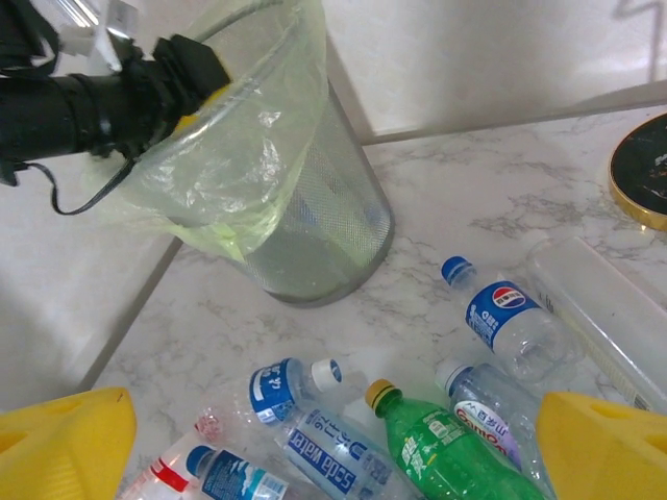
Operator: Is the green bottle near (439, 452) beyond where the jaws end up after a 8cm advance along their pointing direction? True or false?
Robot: True.
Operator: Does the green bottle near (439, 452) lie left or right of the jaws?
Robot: right
